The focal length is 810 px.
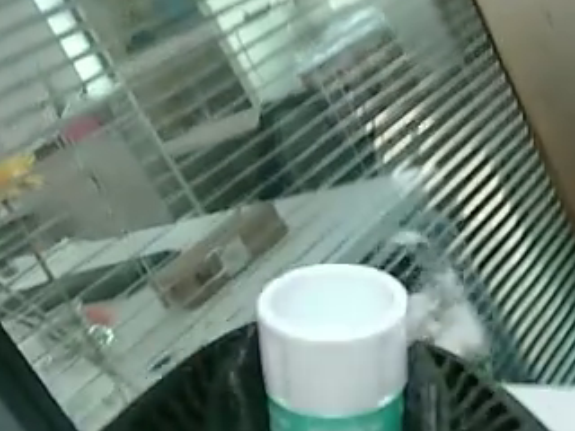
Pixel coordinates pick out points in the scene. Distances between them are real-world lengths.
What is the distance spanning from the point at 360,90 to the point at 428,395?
840 mm

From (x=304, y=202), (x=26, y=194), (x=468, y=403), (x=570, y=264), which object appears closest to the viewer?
(x=468, y=403)

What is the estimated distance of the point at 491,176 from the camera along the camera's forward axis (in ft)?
3.482

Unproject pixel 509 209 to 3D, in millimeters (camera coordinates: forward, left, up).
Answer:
(1078, -302, 9)

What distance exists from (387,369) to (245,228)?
0.724 m

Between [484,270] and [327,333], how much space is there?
38.05 inches

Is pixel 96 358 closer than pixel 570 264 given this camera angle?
Yes

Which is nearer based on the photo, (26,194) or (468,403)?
(468,403)

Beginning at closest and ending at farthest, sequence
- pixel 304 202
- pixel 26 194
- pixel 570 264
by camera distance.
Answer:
pixel 26 194 → pixel 304 202 → pixel 570 264

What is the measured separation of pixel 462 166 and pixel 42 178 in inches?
21.37

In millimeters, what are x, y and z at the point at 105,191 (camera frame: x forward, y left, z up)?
(746, 162, 21)

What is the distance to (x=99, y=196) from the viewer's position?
742 millimetres

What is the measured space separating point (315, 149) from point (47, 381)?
0.373m

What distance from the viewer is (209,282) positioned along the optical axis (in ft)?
2.675

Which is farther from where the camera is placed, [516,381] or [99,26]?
[516,381]

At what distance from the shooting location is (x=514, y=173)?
1.087m

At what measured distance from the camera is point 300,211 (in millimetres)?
887

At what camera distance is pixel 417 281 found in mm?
985

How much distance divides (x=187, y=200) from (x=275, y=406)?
26.78 inches

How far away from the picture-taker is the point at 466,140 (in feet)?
3.410

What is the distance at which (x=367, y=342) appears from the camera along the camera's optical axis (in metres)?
0.118

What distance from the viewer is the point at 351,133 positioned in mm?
931

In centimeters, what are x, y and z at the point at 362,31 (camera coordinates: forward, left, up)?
(94.6, -8.7, 21.5)
